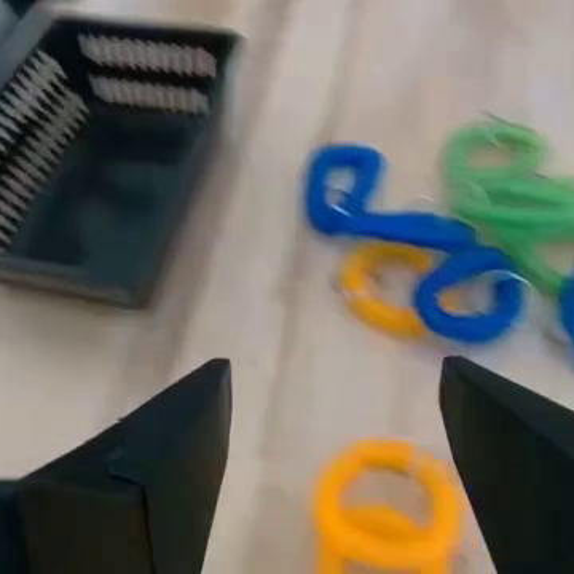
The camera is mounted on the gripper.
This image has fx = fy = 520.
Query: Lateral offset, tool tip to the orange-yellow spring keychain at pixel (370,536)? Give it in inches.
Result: right 0.9
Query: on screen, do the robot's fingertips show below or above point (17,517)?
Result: above
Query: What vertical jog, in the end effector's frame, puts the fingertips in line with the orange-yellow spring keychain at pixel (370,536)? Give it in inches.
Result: down 3.8
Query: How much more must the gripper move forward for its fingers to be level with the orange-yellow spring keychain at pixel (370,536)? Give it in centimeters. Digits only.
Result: 5.1
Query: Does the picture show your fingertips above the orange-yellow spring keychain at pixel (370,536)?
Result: yes
